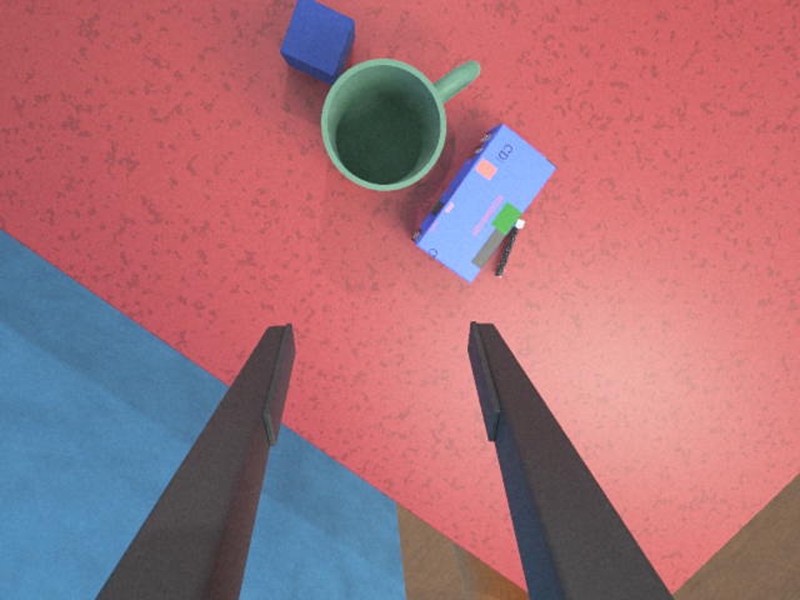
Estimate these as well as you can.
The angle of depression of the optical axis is 76°.
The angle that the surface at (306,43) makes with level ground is 0°.
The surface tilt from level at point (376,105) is 0°.
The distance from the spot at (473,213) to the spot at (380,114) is 4 inches.
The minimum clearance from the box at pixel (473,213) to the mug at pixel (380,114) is 1 inch.
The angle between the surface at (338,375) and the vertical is 90°.
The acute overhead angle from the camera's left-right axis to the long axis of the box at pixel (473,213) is 55°.
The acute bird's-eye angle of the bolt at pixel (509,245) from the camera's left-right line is 72°.
